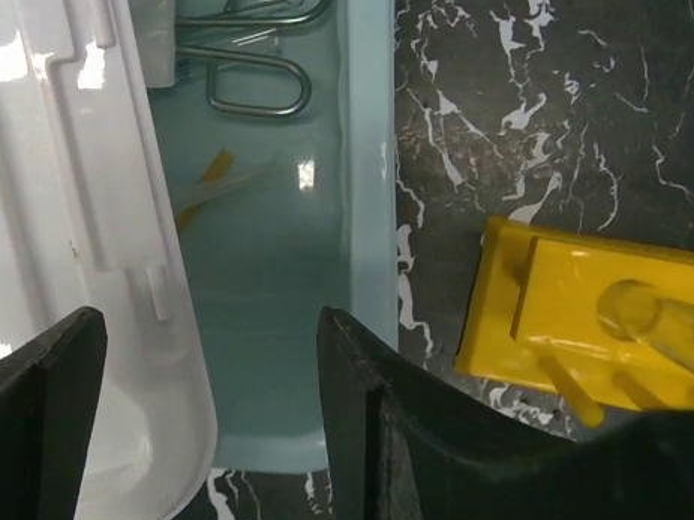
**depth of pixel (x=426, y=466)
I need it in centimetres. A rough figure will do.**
Approximately 7 cm

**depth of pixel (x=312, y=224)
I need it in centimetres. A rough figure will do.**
Approximately 33 cm

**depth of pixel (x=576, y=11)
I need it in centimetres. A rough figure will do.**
Approximately 32 cm

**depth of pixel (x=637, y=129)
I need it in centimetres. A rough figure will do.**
Approximately 32 cm

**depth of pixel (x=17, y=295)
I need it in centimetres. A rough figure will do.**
Approximately 15 cm

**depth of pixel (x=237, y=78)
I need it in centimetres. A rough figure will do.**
Approximately 32 cm

